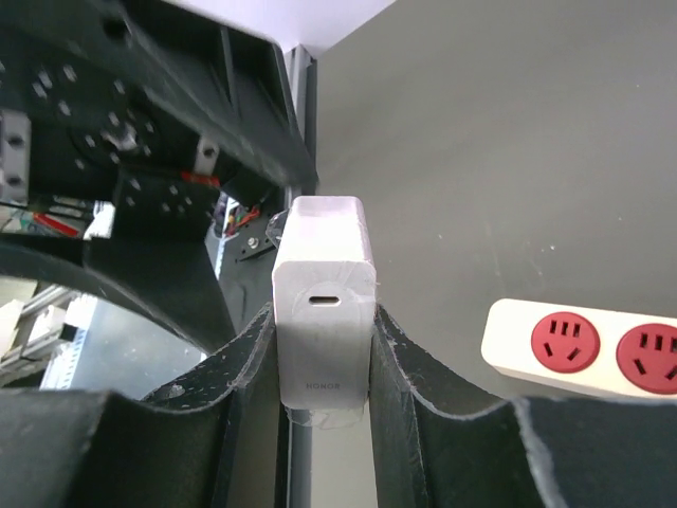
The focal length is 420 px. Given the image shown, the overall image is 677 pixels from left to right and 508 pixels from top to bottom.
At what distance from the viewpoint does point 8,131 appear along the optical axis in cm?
16.8

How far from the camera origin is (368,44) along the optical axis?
575 millimetres

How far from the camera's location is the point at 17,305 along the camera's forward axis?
0.830 metres

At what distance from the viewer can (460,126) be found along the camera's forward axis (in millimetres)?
405

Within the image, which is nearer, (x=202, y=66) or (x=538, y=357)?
(x=202, y=66)

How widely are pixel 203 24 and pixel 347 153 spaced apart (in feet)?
1.143

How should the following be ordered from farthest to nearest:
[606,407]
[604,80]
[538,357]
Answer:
[604,80]
[538,357]
[606,407]

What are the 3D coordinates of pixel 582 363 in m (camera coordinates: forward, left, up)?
(0.232, -0.138, -0.060)

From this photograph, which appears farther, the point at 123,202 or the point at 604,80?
the point at 604,80

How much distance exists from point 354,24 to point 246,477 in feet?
2.420

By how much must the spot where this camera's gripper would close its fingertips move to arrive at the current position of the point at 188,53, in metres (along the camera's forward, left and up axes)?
(0.010, 0.054, 0.099)

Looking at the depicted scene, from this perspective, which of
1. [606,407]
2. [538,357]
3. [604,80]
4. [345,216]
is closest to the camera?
[606,407]

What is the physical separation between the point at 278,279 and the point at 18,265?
0.485 ft

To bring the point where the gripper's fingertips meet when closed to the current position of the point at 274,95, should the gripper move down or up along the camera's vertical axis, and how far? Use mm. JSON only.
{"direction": "up", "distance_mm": 87}

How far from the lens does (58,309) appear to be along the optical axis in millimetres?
770

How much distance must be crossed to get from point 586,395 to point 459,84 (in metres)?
0.322

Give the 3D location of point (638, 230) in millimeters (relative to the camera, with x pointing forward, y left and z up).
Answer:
(271, -198, 18)

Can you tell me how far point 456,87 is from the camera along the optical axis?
0.432m

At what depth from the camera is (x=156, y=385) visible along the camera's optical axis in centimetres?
52.4

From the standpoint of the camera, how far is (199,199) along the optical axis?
21.9cm

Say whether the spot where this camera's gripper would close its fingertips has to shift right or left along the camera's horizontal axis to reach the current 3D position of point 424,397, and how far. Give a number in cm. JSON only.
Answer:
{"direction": "right", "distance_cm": 1.9}

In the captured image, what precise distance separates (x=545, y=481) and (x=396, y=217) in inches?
15.03

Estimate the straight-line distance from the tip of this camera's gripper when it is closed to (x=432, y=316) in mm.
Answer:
206

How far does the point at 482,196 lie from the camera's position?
356mm

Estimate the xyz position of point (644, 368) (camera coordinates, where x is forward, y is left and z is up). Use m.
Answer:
(0.214, -0.160, -0.058)

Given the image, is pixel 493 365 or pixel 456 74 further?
pixel 456 74

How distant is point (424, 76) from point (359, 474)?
16.26 inches
